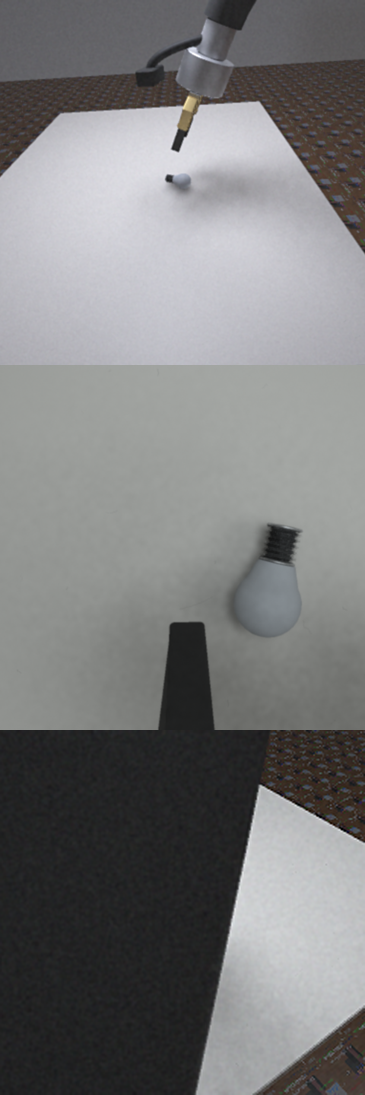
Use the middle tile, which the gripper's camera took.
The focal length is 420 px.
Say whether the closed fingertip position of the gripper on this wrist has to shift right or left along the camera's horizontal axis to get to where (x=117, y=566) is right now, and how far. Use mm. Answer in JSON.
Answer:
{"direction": "left", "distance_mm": 71}

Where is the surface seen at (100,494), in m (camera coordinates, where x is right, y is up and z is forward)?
(-0.041, 0.027, 0.208)

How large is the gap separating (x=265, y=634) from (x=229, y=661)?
0.04m

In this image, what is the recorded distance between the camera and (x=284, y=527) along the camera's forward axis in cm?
18.0

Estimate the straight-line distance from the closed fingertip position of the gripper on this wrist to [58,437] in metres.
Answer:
0.16

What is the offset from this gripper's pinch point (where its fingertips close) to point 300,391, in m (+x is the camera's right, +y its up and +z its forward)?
(0.019, 0.100, 0.089)

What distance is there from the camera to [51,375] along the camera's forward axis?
0.680 feet

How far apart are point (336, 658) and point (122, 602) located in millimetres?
110

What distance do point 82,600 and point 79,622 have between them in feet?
0.04

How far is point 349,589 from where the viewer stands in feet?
0.66

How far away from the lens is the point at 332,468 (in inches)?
7.88

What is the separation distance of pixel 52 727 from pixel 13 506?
116 mm

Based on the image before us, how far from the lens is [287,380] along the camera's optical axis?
20.0 centimetres

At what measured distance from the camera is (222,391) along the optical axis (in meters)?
0.20

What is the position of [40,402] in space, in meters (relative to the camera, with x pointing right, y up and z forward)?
(-0.071, 0.073, 0.208)

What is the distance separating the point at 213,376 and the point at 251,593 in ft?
0.35

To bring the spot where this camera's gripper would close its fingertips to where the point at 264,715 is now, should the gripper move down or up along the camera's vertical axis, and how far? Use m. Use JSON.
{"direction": "down", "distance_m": 0.059}

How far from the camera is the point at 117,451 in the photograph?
20.7 centimetres

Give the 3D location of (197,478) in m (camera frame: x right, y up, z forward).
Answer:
(0.008, 0.034, 0.205)

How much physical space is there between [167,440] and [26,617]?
0.12 metres

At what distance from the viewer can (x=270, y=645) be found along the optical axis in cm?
20.6

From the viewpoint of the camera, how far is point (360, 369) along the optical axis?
0.647 feet
